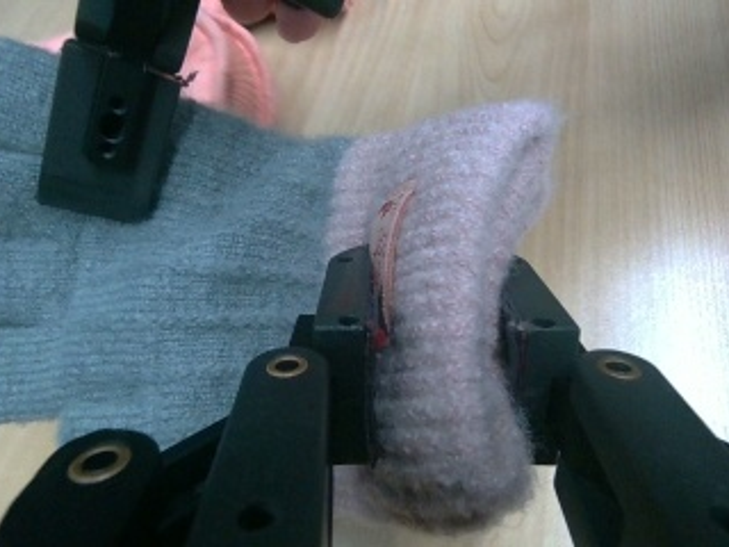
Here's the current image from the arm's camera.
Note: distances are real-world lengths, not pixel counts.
The spot at column 648, row 53 and the spot at column 609, row 162 are 0.073 m apart.
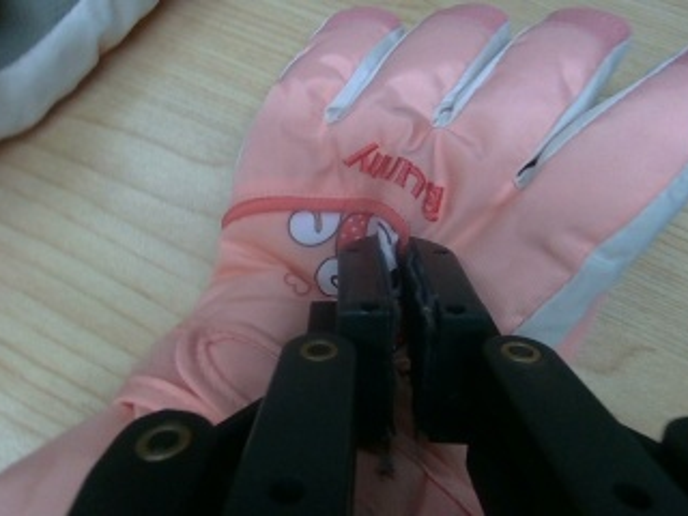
The spot at column 11, row 259 and the spot at column 198, row 153 are 0.057 m apart.
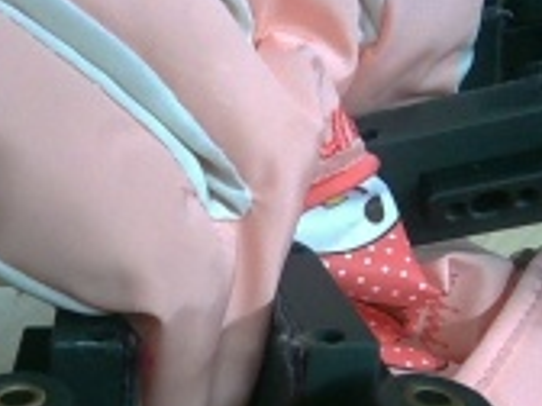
The spot at column 59, row 188 and the spot at column 308, row 240 are 0.036 m apart.
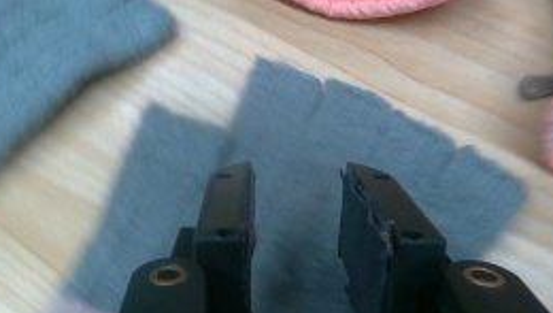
The spot at column 520, row 56 and the spot at column 230, row 177 are 0.142 m apart.
